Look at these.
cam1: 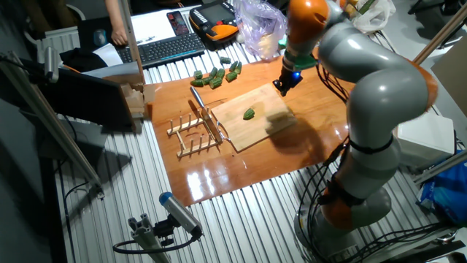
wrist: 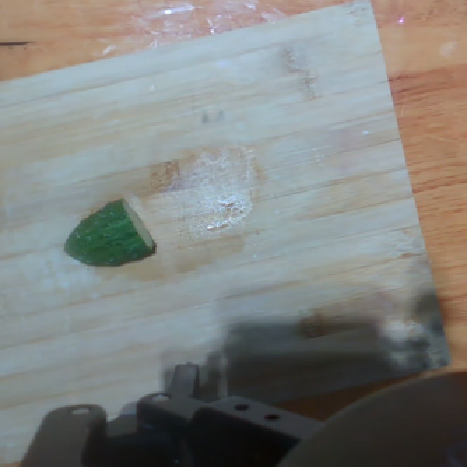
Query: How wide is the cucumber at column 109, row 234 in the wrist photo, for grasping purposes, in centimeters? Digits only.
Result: 4.6
